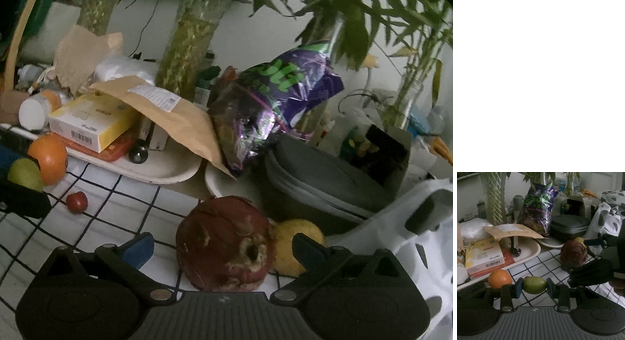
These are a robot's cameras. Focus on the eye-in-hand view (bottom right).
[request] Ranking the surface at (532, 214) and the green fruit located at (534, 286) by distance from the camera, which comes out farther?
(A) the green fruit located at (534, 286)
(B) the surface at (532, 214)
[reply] B
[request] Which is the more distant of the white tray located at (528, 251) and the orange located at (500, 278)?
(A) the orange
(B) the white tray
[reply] B
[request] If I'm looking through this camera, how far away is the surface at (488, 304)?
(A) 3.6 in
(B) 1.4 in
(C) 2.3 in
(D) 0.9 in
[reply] C
